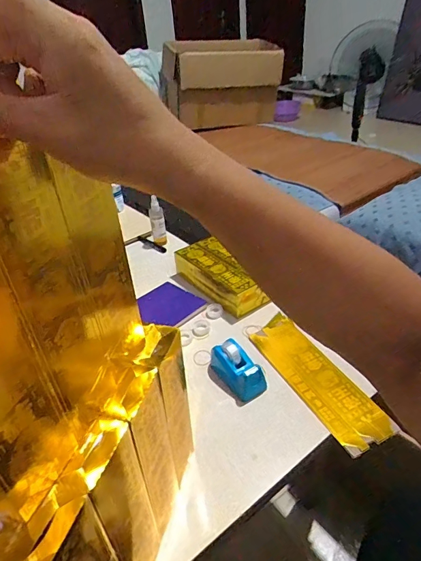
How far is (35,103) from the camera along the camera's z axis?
0.195 m

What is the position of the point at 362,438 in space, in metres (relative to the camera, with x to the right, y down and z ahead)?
(0.240, 0.251, 0.612)

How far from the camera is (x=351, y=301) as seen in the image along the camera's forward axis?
0.267 metres

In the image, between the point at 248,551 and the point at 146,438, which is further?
the point at 248,551

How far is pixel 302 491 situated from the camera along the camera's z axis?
3.256ft

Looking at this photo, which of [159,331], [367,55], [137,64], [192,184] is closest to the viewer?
[192,184]

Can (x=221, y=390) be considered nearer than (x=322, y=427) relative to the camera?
No

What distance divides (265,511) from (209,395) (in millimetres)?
501

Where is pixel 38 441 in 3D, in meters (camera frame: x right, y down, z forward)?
(-0.131, 0.122, 0.293)

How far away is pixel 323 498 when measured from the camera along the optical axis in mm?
951

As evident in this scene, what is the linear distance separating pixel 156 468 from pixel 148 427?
3.15 inches

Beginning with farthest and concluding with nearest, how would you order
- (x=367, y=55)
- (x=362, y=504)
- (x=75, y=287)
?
(x=367, y=55)
(x=362, y=504)
(x=75, y=287)

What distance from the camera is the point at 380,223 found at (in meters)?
1.351

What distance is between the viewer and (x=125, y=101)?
19.5cm

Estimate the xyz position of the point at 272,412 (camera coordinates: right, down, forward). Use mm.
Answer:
(108, 229, 671)

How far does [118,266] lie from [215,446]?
38.7 cm

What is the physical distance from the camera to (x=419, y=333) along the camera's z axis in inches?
10.34

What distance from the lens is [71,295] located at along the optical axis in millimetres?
323

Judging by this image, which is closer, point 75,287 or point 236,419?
point 75,287

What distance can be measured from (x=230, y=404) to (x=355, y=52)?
2.238 meters

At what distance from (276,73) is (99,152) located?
237.2cm

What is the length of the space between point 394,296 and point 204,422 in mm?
478

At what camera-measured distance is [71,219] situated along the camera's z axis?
308mm
